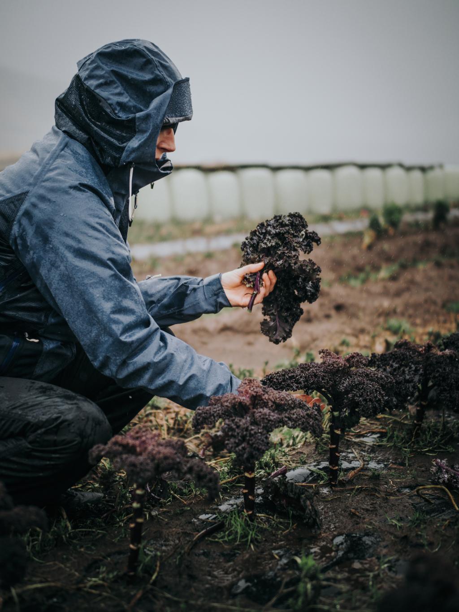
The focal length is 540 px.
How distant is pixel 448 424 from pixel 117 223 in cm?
277

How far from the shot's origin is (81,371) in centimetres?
326

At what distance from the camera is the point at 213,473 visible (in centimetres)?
233

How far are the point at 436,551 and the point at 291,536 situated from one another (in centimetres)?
69

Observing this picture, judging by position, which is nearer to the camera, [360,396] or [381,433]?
[360,396]

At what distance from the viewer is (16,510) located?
206 centimetres

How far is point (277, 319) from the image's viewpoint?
11.6ft

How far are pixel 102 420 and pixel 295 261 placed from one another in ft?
4.92

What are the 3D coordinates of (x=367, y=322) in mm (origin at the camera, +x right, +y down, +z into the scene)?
(1778, 213, 6895)

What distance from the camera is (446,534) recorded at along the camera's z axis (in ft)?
8.68

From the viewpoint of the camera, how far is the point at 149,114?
9.30 feet

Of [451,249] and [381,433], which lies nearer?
[381,433]

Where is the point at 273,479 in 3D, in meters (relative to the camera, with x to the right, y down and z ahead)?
(0.25, 0.98, 3.04)

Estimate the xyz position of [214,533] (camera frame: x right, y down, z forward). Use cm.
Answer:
(-8, 119, 281)

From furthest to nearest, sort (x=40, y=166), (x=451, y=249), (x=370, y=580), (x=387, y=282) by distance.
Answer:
(x=451, y=249)
(x=387, y=282)
(x=40, y=166)
(x=370, y=580)

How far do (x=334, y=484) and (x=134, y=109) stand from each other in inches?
95.5

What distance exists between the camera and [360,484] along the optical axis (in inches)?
128

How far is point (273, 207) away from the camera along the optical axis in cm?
1123

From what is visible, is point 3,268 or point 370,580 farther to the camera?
point 3,268

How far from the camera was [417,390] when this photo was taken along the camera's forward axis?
3520 mm

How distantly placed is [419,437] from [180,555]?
1.99 m

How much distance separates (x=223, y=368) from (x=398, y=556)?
1245mm

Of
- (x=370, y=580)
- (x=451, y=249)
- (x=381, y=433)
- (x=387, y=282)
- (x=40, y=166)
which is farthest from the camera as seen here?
(x=451, y=249)
